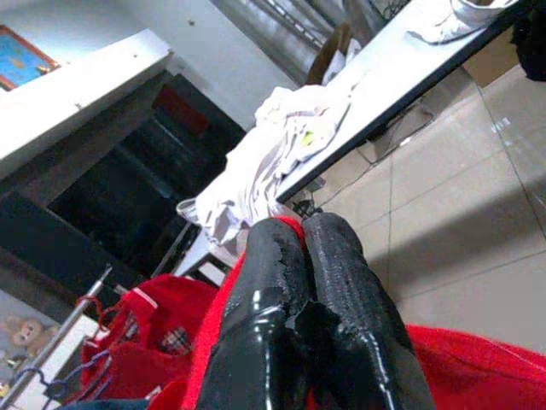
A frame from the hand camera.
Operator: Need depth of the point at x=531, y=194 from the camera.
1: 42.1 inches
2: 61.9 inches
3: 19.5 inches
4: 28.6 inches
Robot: 1
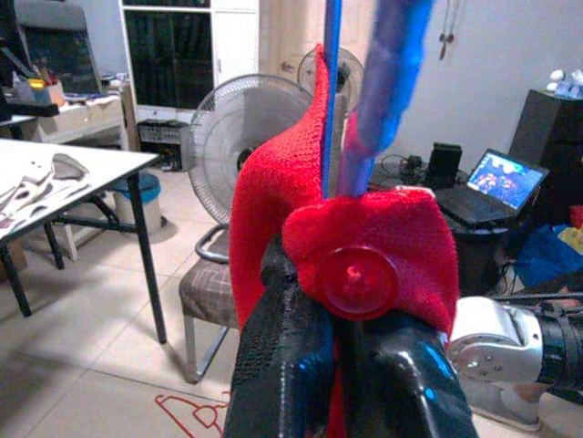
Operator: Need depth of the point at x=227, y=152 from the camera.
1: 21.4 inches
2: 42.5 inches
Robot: 2
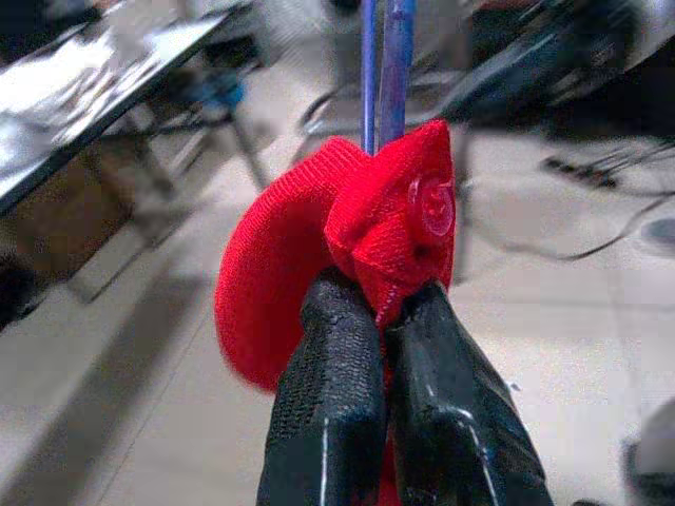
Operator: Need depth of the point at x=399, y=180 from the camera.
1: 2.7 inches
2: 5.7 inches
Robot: 1
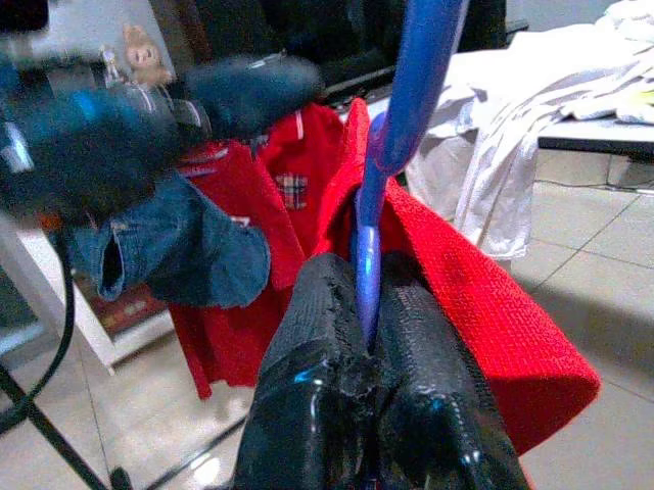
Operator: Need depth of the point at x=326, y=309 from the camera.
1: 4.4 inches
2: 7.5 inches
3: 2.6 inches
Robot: 3
